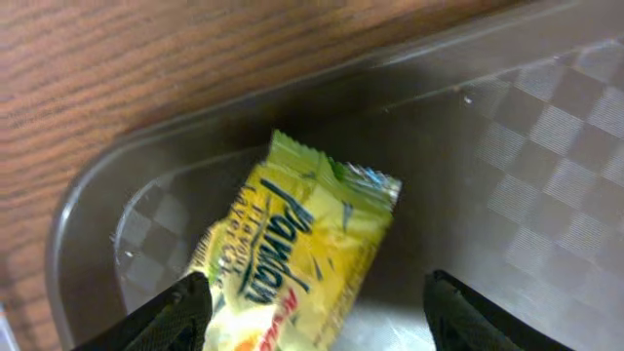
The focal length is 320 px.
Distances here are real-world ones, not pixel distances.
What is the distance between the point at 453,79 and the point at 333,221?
0.202ft

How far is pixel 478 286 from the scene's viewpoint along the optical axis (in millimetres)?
106

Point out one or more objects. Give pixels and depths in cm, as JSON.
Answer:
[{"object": "yellow-green snack wrapper", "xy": [302, 249], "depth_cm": 9.8}]

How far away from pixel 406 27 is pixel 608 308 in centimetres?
11.3

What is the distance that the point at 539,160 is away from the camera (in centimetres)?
10.3

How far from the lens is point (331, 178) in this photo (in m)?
0.093

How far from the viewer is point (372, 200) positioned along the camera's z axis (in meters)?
0.089

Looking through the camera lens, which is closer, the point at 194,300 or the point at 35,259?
the point at 194,300

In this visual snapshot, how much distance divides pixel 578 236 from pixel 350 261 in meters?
0.076

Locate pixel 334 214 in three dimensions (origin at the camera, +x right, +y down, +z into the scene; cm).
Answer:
(0.6, 1.1, 9.2)

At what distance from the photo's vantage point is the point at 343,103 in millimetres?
107

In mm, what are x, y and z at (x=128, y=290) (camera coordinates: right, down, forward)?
(-72, 44, 120)

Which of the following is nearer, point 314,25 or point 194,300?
point 194,300

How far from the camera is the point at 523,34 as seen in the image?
10.0cm

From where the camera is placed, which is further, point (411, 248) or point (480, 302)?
point (411, 248)

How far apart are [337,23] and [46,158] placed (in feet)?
0.416

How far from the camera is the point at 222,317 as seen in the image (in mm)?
105

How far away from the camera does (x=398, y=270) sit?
10.9cm
